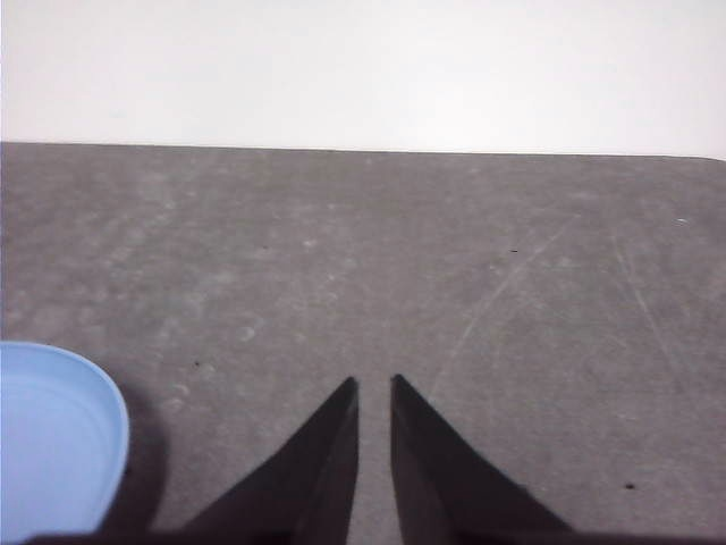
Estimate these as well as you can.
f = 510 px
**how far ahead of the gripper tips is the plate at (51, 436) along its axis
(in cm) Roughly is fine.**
around 11 cm

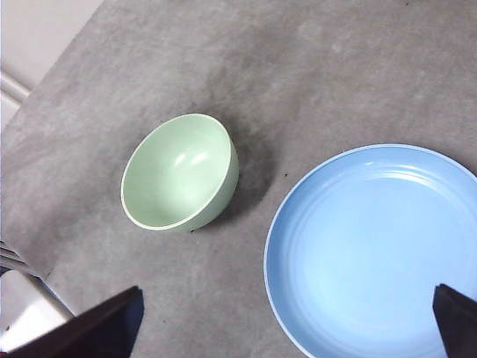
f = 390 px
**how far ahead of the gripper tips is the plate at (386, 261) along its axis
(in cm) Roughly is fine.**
around 19 cm

